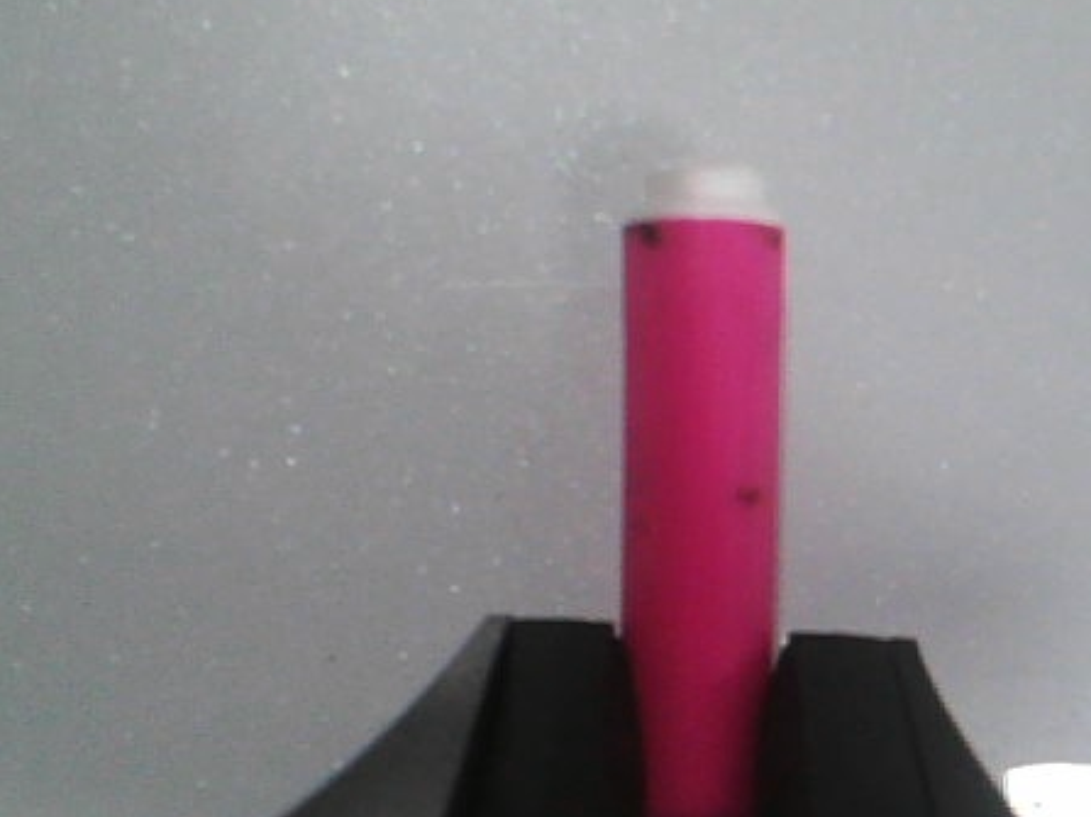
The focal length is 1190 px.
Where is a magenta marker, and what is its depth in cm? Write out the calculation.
Position in the image: (704, 252)
Endpoints: (623, 630), (774, 631)
Span in pixels = √((774 − 623)² + (631 − 630)²) = 151 px
True span ≈ 1.4 cm
Depth = focal length × true span ÷ span in pixels = 1190 × 1.4 ÷ 151 = 11.0 cm
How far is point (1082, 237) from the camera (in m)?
0.121
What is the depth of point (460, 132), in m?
0.117
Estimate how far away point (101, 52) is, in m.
0.115
